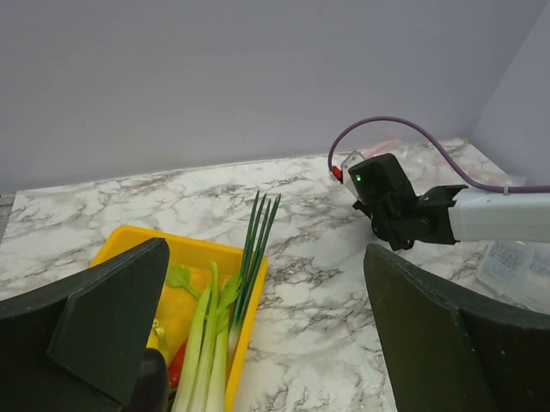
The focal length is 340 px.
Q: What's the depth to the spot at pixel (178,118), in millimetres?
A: Maybe 662 mm.
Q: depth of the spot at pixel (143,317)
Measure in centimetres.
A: Roughly 12 cm from the viewpoint.
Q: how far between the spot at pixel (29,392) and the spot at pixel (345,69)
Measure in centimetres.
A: Roughly 74 cm.
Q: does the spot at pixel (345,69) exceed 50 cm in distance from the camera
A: Yes
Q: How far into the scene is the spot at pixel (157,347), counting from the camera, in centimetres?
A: About 39 cm.
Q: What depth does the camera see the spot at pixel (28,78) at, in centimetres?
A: About 53 cm from the camera.
